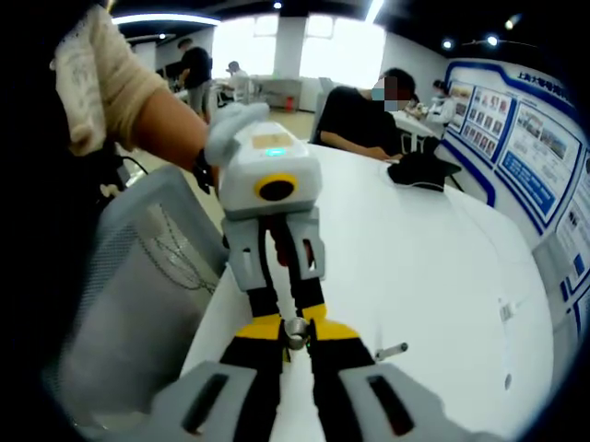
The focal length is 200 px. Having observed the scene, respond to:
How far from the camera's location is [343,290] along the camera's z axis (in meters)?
0.261

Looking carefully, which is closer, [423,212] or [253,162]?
[253,162]

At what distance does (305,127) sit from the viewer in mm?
3111

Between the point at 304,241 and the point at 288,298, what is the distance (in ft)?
0.398

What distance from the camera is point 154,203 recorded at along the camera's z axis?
18.4 centimetres

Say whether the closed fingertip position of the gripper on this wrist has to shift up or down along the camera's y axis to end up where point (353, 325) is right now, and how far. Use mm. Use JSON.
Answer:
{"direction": "down", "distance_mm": 67}

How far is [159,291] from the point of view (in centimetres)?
21.3

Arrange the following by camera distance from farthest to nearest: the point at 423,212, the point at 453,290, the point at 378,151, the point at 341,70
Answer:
the point at 341,70
the point at 378,151
the point at 423,212
the point at 453,290

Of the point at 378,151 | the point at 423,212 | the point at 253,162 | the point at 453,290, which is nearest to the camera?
the point at 253,162

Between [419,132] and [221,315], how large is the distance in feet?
6.962

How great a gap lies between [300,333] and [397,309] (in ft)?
0.659

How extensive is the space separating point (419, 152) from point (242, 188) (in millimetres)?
490

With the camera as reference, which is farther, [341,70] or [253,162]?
[341,70]

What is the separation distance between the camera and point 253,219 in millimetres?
152

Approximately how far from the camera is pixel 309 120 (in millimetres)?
3536

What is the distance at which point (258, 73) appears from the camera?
10.849 feet

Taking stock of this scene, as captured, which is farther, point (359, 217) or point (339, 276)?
point (359, 217)

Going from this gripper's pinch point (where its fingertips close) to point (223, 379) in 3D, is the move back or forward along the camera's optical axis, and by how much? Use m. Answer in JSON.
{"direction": "back", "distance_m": 0.080}

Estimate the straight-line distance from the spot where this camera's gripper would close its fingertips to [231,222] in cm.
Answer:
9.0

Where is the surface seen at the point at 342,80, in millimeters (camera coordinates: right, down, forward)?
(942, -3126, 3172)

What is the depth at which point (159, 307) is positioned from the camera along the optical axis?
0.199 meters

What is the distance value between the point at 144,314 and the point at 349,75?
180.05 inches

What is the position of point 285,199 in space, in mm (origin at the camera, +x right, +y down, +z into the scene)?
(-9, -20, 133)

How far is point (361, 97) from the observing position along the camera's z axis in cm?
85.8

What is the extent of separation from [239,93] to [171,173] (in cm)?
410.2

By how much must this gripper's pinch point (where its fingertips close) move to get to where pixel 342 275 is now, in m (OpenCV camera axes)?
(0.062, 0.010, 0.153)

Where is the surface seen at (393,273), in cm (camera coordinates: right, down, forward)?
(15.7, 7.5, 28.8)
